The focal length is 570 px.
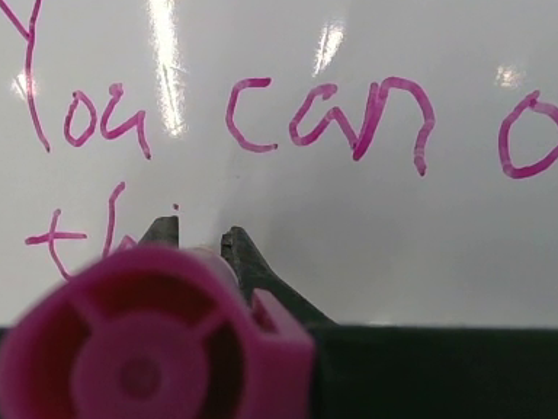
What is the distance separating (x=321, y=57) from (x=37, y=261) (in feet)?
0.449

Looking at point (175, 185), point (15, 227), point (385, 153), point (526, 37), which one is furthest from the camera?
point (15, 227)

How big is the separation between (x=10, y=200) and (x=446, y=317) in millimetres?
158

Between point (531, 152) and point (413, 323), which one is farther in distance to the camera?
point (413, 323)

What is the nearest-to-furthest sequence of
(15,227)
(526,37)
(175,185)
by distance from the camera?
(526,37) < (175,185) < (15,227)

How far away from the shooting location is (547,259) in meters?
0.161

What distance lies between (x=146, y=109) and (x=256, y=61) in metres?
0.040

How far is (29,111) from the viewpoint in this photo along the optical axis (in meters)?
0.188

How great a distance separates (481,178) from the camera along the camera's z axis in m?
0.157

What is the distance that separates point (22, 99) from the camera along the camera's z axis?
187 millimetres

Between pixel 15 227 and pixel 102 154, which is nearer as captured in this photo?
pixel 102 154

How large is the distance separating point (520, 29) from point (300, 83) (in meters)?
0.056

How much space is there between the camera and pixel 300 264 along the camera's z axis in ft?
0.597

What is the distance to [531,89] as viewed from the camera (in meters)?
0.145

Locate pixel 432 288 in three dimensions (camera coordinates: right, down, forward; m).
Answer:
(0.044, 0.023, 0.173)

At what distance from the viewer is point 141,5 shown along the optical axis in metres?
0.163

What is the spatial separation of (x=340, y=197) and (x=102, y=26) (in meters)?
0.090

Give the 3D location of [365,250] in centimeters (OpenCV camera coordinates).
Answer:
(2.5, 1.2, 17.4)

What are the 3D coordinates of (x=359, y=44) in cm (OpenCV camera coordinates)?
(2.1, -4.4, 15.1)

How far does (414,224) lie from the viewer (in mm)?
167

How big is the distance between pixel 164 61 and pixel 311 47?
45 mm

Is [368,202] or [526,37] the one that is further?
[368,202]

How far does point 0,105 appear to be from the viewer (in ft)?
0.626
